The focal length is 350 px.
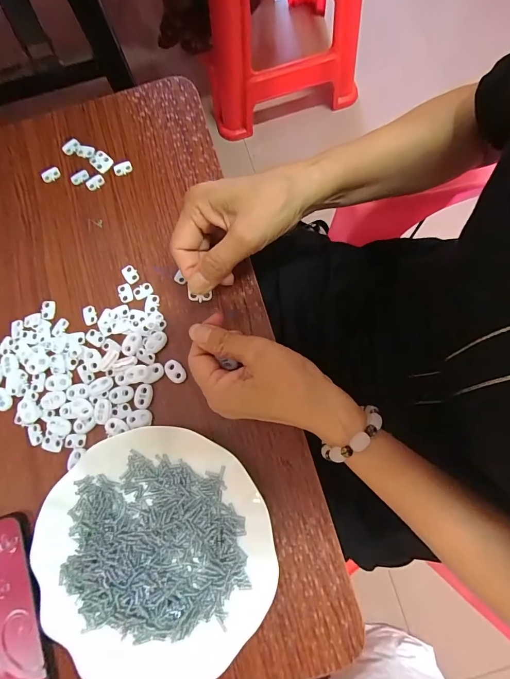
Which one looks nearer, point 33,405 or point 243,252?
point 243,252

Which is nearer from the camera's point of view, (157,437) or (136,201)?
(157,437)

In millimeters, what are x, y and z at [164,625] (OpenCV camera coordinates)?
(-70, 221, 273)

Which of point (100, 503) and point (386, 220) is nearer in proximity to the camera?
point (100, 503)

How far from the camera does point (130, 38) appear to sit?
41.09 inches

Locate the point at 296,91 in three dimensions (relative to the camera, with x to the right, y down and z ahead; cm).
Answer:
(11.1, -66.2, 94.5)

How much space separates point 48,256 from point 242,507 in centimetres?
30.6

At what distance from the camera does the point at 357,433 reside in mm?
239

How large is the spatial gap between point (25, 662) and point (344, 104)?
124.4 centimetres

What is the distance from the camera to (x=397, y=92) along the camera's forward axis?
4.224 feet

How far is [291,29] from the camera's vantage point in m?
1.191

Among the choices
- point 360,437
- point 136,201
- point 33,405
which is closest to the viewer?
point 360,437

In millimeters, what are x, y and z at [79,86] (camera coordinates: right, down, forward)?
(-237, -342, 478)

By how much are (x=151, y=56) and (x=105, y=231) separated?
3.181 feet

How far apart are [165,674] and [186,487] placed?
0.129 metres

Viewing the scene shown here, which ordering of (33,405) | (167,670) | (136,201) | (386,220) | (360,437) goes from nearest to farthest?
(360,437), (167,670), (33,405), (136,201), (386,220)

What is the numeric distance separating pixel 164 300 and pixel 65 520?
0.206 m

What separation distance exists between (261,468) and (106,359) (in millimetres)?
172

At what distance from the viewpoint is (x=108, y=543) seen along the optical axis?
28.9cm

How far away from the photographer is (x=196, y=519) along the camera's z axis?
292mm

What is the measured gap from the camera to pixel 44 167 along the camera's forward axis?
0.377 m

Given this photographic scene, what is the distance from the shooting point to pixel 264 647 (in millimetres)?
283

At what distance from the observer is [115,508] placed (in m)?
0.298
